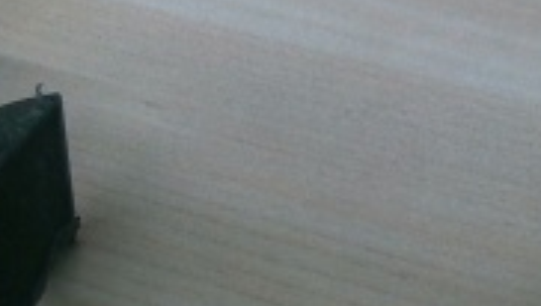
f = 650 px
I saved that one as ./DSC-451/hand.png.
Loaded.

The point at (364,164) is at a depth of 4.2 inches.
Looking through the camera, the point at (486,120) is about 4.2 inches away.
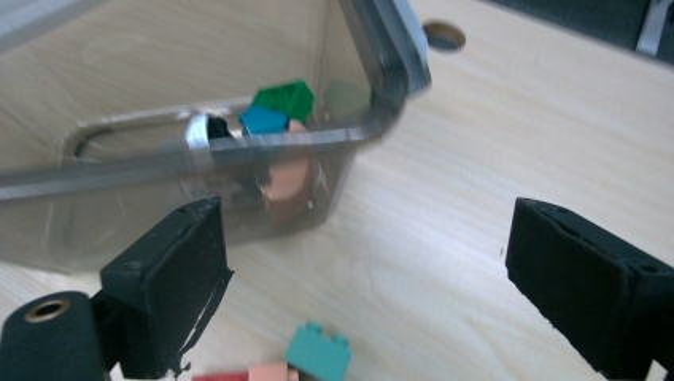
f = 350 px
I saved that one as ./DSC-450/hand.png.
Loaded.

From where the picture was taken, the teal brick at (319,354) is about 7.0 inches away.
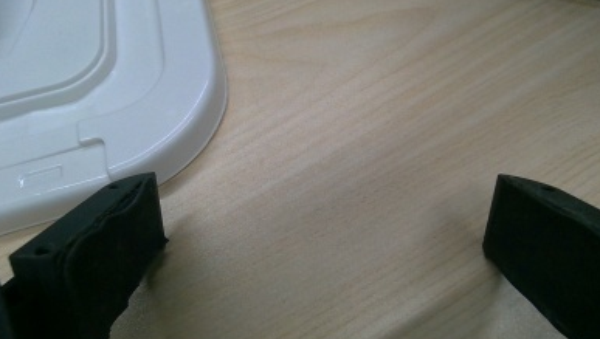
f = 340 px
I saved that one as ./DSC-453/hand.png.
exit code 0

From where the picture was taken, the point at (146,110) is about 4.1 inches away.
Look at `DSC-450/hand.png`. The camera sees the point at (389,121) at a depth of 5.1 inches.
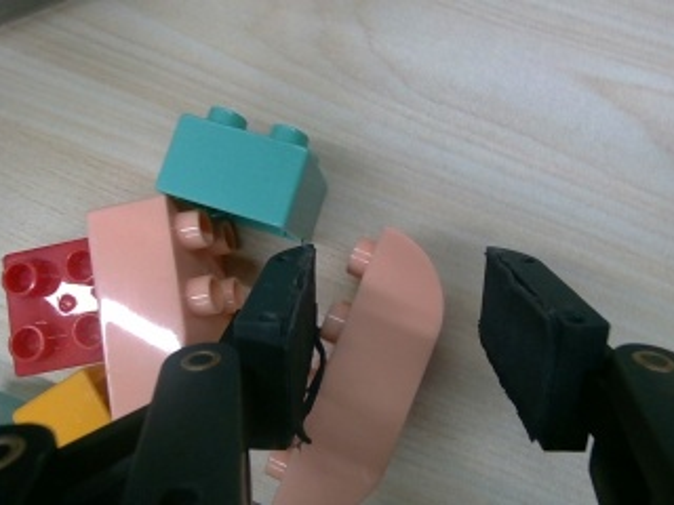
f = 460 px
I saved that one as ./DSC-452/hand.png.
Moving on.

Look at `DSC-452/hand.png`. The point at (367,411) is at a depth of 3.3 inches.
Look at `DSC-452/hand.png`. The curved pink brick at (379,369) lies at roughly 3.4 inches from the camera.
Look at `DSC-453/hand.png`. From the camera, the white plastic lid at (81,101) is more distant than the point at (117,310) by 1.7 inches.
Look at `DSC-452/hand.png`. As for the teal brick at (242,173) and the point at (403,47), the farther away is the point at (403,47).
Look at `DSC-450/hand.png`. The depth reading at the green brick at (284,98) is 10.1 inches.
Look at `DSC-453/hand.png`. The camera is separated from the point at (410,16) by 5.5 inches.
